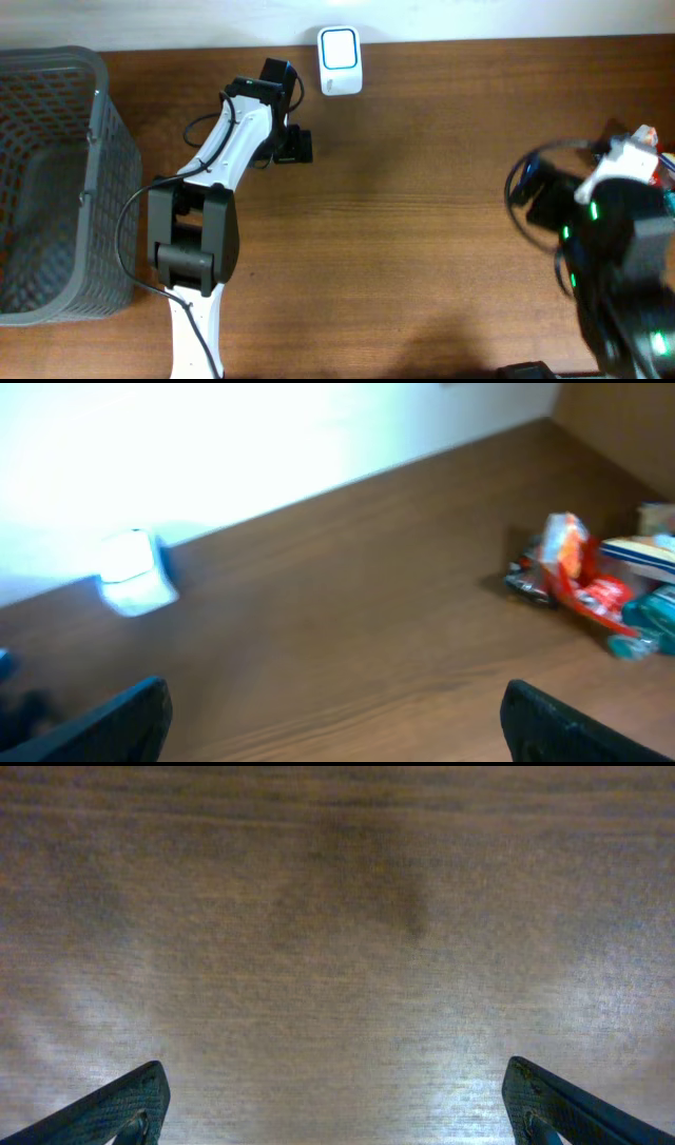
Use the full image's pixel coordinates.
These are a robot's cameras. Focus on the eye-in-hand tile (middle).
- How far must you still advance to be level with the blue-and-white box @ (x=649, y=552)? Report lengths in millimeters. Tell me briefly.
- Approximately 268 mm.
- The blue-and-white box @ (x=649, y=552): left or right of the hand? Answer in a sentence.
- Pretty sure it's right.
